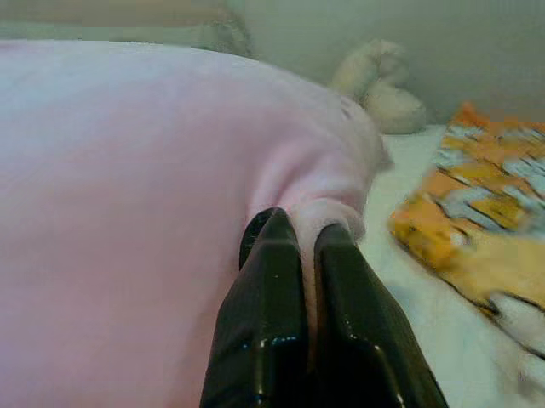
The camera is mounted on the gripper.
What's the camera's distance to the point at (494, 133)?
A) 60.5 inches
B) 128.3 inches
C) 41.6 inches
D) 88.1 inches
C)
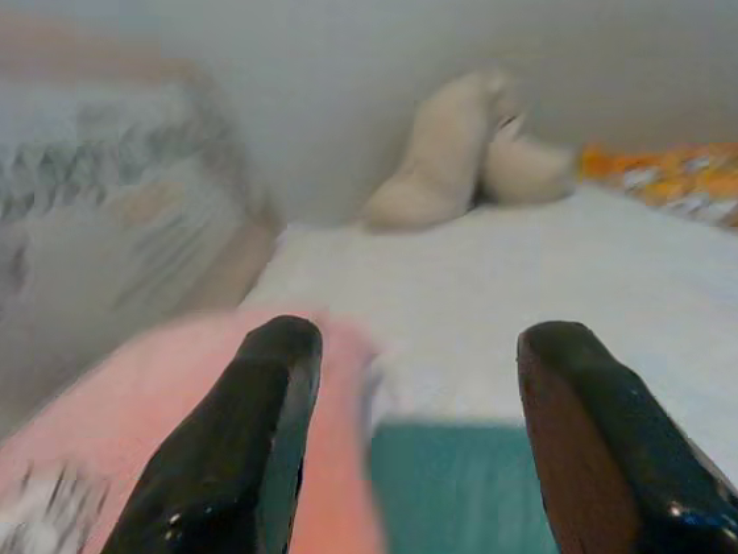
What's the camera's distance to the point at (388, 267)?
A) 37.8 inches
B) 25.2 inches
A)
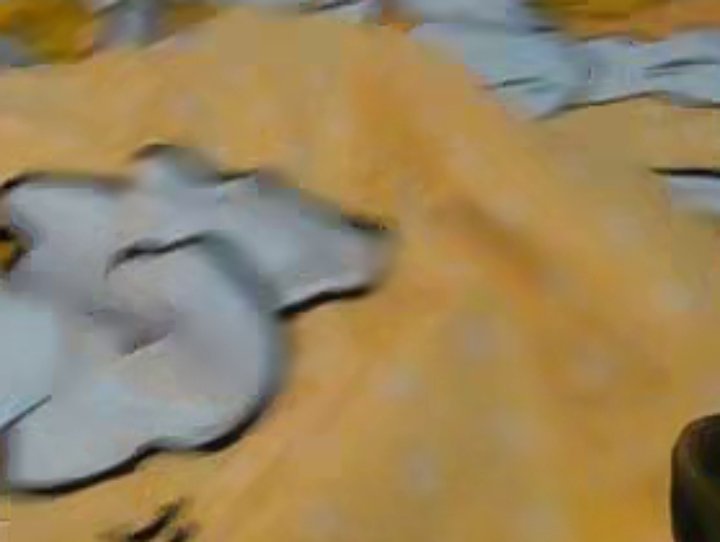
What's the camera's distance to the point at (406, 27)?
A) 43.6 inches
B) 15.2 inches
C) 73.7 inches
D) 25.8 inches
D)
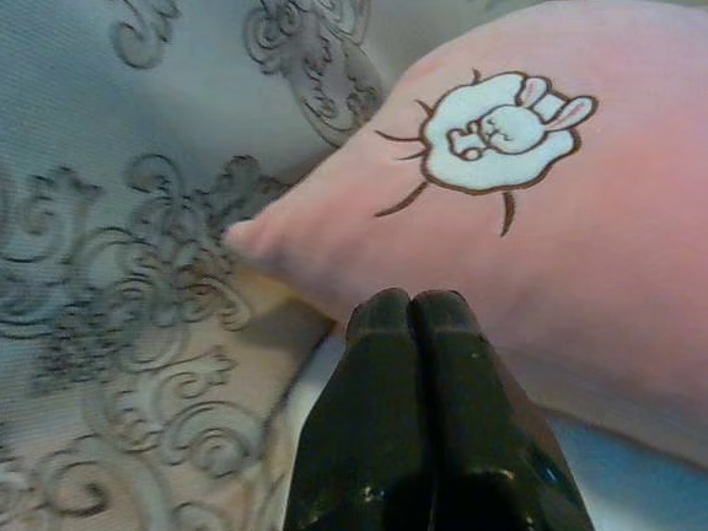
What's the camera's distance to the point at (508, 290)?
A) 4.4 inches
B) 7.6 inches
B)
